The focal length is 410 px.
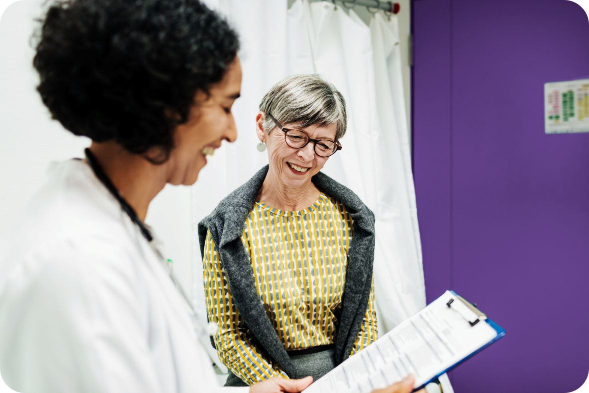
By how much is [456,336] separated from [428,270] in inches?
53.9

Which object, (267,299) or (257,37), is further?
(257,37)

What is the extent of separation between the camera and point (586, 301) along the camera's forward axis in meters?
1.74

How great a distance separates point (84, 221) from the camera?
1.59ft

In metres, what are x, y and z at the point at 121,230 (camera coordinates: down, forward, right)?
(0.04, 0.52, -0.22)

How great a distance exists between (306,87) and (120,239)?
73 centimetres

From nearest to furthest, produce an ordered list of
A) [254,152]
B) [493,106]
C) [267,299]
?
[267,299] → [254,152] → [493,106]

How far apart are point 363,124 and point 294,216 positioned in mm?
786

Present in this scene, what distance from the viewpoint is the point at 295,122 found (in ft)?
3.56

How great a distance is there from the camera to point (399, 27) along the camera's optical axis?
6.93 feet

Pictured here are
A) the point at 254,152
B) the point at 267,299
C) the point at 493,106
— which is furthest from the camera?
the point at 493,106

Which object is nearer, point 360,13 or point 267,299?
point 267,299

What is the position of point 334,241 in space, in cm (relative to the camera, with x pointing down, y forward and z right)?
(13, 121, 12)

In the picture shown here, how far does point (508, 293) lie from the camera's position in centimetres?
190

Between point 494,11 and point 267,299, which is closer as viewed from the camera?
point 267,299

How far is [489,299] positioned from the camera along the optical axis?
6.39 ft

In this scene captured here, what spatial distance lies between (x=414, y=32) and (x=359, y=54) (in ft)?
1.56

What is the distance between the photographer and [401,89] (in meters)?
2.00

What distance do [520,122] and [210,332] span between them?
1612 millimetres

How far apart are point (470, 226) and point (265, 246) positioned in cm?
127

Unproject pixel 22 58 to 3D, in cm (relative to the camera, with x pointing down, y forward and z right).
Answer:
(-39, 114, -76)

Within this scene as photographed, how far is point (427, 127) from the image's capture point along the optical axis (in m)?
2.09

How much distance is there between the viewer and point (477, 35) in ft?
6.24
